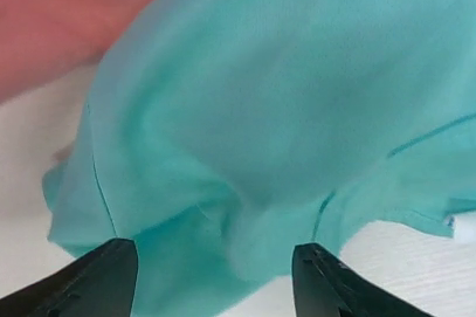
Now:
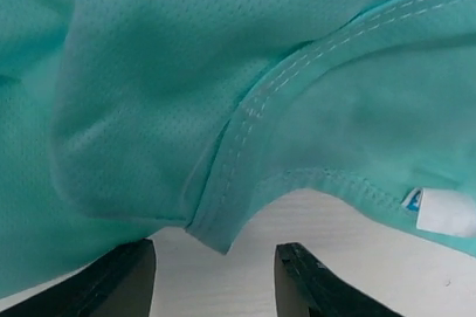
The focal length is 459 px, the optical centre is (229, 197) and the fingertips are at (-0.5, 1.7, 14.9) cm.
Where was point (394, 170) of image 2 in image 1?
[435, 202]
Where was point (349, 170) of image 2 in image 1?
[402, 208]
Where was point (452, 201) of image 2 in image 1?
out of view
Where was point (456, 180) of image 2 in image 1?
out of view
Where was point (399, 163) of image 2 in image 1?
[437, 198]
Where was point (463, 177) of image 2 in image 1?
out of view
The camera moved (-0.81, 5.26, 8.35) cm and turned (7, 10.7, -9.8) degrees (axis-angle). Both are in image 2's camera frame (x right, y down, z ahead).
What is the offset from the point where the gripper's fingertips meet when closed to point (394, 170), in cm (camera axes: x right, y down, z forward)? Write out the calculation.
Same point in image 1: (435, 202)
Lens distortion: small
With the camera's turn undone = (435, 202) rotated by (-7, -10.7, 9.8) degrees = (333, 283)
Shift in y = 283 - 170 = 113 px
Pixels from centre = 283 - 197 = 86 px
Depth = (focal length × move down - pixels from centre × move ahead) / shift = (459 × 5.26 - 86 × 8.35) / 113 = (2414.34 - 718.1) / 113 = 1696.24 / 113 = 15.0 cm
Right of the camera = (x - centre x) × depth / focal length = (394 - 229) × 15.0 / 459 = 5.4 cm
Down from the camera = (y - centre y) × depth / focal length = (170 - 197) × 15.0 / 459 = -0.9 cm
Offset = (right, down, depth) - fingertips = (5.4, -0.9, 15.0) - (-0.5, 1.7, 14.9) = (5.9, -2.6, 0.1) cm
Would closing now pinch that exact spot? no
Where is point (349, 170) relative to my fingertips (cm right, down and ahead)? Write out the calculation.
Same point in image 1: (402, 208)
Lens distortion: small
With the camera's turn undone = (402, 208) rotated by (-7, -10.7, 9.8) degrees = (303, 284)
Shift in y = 284 - 170 = 114 px
Pixels from centre = 284 - 197 = 87 px
Depth = (focal length × move down - pixels from centre × move ahead) / shift = (459 × 5.26 - 87 × 8.35) / 114 = (2414.34 - 726.45) / 114 = 1687.89 / 114 = 14.8 cm
Right of the camera = (x - centre x) × depth / focal length = (349 - 229) × 14.8 / 459 = 3.9 cm
Down from the camera = (y - centre y) × depth / focal length = (170 - 197) × 14.8 / 459 = -0.9 cm
Offset = (right, down, depth) - fingertips = (3.9, -0.9, 14.8) - (-0.5, 1.7, 14.9) = (4.4, -2.6, -0.1) cm
Would closing now pinch that exact spot? no
